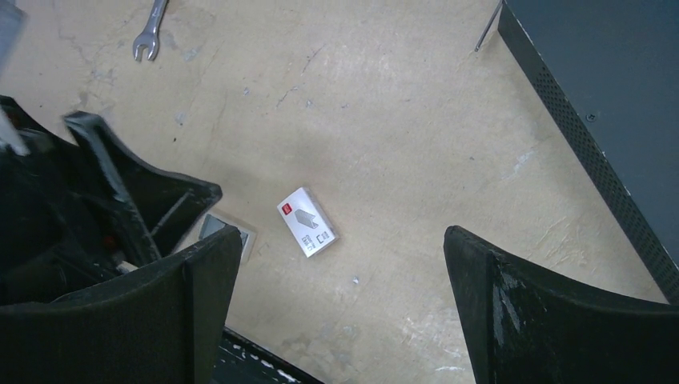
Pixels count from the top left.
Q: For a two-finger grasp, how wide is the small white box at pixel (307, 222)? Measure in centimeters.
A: The small white box at pixel (307, 222): about 3.3 centimeters.
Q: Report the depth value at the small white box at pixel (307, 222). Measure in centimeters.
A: 29.9 centimeters from the camera.
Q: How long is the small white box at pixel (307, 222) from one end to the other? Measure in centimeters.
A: Estimated 5.5 centimeters.
